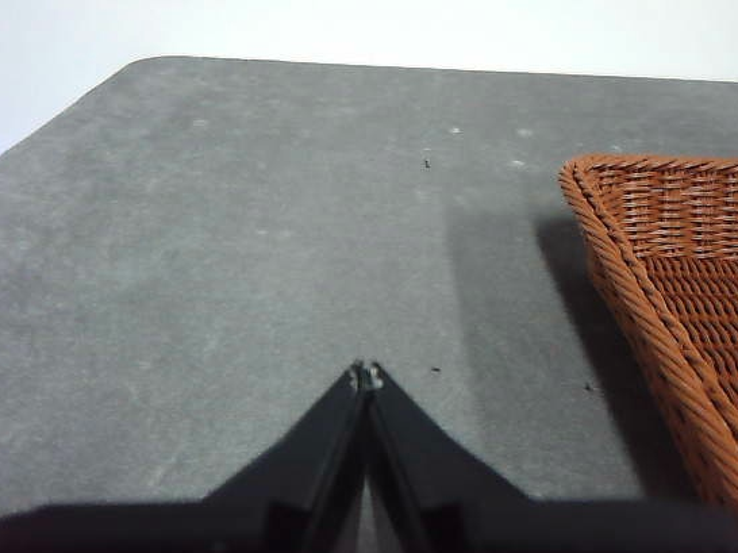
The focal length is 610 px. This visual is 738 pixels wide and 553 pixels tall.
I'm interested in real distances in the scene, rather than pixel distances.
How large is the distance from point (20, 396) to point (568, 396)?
251mm

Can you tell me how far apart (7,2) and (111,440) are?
64.0cm

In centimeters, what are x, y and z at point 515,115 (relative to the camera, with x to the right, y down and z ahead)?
(14.7, -16.1, 61.2)

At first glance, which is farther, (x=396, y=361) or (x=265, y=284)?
(x=265, y=284)

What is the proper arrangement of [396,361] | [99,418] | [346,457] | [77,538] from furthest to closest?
1. [396,361]
2. [99,418]
3. [346,457]
4. [77,538]

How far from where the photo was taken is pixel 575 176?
356 millimetres

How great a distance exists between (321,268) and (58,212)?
0.189 meters

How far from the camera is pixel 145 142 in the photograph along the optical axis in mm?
517

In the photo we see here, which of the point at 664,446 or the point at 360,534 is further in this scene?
the point at 664,446

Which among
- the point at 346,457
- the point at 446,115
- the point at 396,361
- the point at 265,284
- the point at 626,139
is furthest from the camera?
the point at 446,115

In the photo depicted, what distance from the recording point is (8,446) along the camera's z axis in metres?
0.256

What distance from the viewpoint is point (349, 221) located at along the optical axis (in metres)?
0.424

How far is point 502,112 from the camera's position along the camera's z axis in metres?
0.614

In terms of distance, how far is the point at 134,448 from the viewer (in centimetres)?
25.8

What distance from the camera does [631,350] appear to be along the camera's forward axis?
32.2 cm

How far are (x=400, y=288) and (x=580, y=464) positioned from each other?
0.141 m

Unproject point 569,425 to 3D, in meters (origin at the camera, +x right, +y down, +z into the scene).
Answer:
(0.090, 0.067, 0.279)

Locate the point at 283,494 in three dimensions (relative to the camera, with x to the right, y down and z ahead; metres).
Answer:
(-0.011, 0.028, 0.080)

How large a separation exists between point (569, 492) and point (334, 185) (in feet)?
0.944

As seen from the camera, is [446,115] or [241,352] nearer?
[241,352]

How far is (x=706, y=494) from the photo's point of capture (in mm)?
230

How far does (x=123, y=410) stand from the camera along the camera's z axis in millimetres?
275

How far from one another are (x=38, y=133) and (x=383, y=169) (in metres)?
0.298
